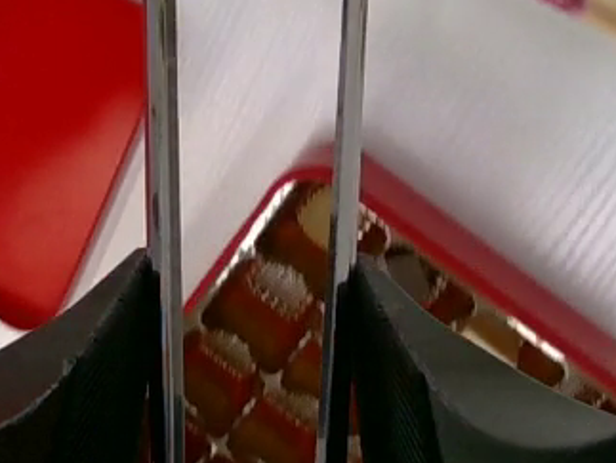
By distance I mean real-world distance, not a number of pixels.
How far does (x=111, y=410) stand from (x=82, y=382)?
0.041ft

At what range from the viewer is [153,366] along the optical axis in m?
0.127

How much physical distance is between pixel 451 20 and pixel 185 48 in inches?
4.70

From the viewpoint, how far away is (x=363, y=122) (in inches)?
13.07

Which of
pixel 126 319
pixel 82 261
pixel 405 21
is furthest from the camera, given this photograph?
pixel 82 261

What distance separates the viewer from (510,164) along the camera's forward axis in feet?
1.065

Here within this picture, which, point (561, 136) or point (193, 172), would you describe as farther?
point (193, 172)

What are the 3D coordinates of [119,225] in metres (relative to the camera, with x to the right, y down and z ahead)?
(-0.095, -0.003, 0.372)

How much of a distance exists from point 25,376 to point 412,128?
0.264m

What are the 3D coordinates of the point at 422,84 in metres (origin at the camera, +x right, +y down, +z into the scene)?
(0.049, -0.064, 0.322)

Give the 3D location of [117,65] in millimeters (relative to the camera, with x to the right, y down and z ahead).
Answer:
(-90, -79, 345)

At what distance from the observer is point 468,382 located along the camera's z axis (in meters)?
0.086

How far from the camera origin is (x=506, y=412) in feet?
0.245

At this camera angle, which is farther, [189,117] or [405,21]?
[189,117]

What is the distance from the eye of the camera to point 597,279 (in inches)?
13.06

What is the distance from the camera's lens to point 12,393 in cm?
7.7

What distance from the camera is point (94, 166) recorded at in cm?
36.3

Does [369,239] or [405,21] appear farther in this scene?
[405,21]

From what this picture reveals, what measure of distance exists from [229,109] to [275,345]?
10.9cm

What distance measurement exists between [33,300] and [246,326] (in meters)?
0.140

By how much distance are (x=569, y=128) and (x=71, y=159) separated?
0.232m

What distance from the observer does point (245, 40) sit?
1.088ft

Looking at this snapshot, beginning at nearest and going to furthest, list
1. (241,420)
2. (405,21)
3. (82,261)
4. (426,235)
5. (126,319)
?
(126,319) < (426,235) < (405,21) < (241,420) < (82,261)
